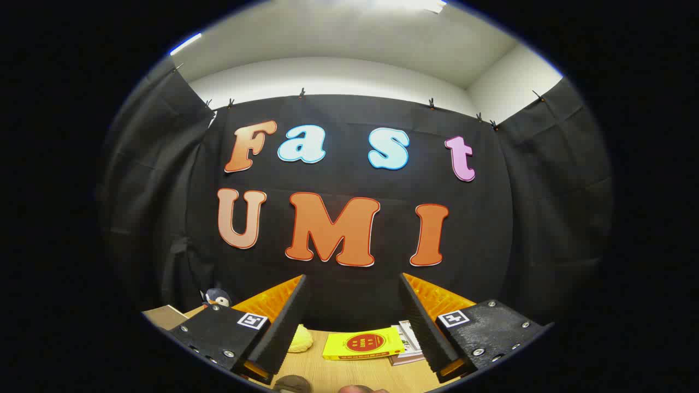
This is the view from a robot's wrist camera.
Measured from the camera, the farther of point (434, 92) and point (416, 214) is point (434, 92).
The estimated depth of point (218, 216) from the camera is 72.2 centimeters.
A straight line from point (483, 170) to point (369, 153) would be 63.8 centimeters long.
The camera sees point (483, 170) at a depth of 78.1 centimeters.
